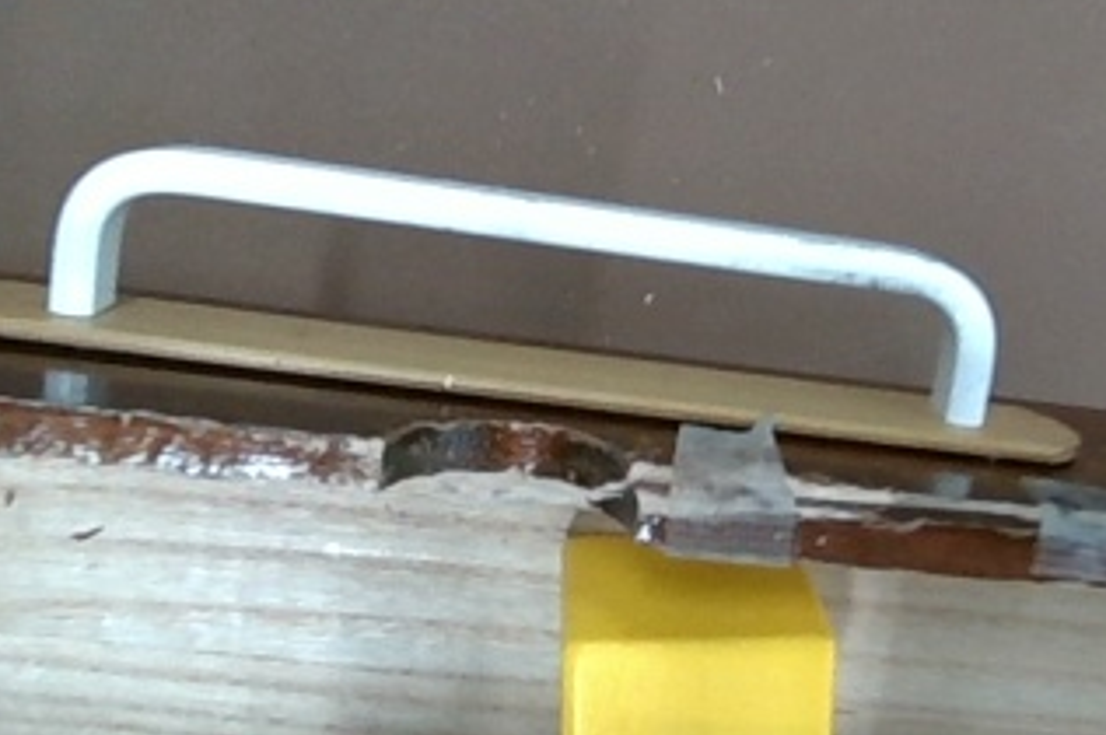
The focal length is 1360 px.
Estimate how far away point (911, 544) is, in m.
0.218
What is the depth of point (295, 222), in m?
0.375
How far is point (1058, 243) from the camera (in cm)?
40.6
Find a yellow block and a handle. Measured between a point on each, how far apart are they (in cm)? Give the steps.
Yellow block: at (701, 666), depth ~ 23.7 cm
Handle: at (173, 169), depth ~ 22.4 cm
Difference in the image plane ~ 12.2 cm
Depth difference = 23.7 - 22.4 = 1.3 cm
Distance = sqrt(difference in the image plane**2 + depth difference**2) = sqrt(12.2**2 + 1.3**2) = 12.3 cm
